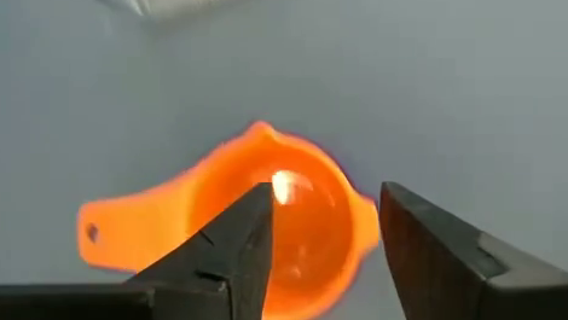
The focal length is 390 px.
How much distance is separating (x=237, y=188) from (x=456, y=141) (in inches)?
5.09

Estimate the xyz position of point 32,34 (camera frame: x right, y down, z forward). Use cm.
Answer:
(-17.6, -8.8, 27.8)

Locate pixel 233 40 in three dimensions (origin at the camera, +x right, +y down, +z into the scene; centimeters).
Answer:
(-3.2, -7.7, 25.2)

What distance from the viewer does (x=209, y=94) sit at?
252 mm

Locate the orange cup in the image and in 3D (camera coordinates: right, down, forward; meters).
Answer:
(289, 222), at (0.003, 0.029, 0.184)

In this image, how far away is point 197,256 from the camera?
6.8cm

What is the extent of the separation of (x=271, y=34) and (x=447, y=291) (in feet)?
0.690

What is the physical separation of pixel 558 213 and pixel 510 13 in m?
0.119

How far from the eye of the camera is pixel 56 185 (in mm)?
265

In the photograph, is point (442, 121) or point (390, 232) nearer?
point (390, 232)

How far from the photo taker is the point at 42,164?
26.8cm

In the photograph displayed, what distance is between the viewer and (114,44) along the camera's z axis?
26.6 centimetres

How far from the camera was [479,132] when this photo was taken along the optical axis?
22.4cm

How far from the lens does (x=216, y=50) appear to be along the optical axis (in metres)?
0.254

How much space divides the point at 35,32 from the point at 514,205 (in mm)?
330

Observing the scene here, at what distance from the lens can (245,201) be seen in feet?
0.307

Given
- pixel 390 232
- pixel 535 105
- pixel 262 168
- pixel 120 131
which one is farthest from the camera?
pixel 120 131

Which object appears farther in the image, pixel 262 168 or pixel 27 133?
pixel 27 133
